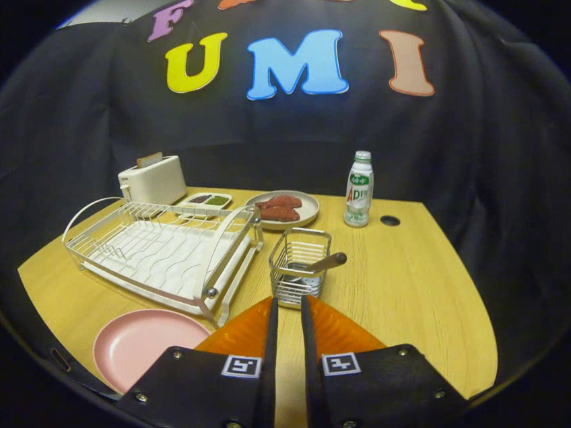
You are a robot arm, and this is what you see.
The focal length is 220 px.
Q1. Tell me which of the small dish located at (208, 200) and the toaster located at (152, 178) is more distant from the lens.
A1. small dish

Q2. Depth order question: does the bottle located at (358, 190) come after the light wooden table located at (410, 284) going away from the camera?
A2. Yep

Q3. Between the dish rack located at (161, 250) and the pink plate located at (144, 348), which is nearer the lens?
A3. pink plate

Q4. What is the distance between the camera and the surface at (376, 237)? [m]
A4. 0.454

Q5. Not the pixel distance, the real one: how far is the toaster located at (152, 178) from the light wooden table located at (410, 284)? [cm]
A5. 70.1

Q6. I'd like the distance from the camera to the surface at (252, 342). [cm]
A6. 8.6

